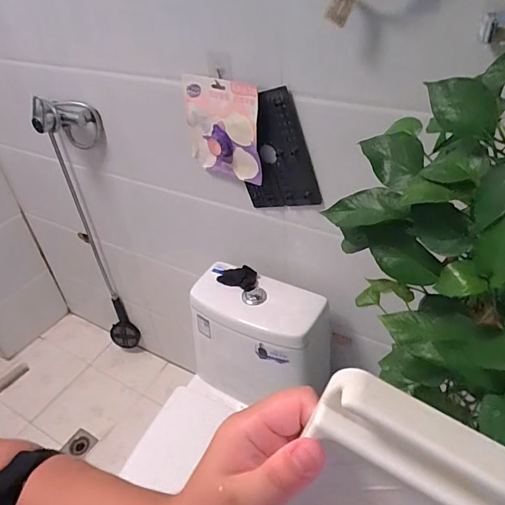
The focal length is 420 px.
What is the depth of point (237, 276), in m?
1.074
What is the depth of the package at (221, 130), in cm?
93.8
